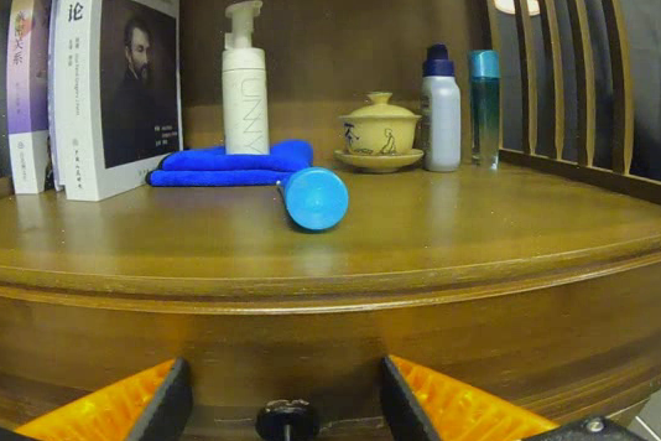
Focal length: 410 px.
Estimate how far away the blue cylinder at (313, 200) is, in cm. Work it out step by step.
Actual size: about 3.4 cm
Opposite edges: (284, 210), (347, 189)
Apparent size = sqrt((347 - 284)^2 + (210 - 189)^2) = 66 px
Depth = focal length * actual size / apparent size = 410 * 3.4 / 66 = 21.1 cm
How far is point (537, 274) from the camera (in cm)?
14.3
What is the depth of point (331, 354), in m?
0.140
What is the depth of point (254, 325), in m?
0.138
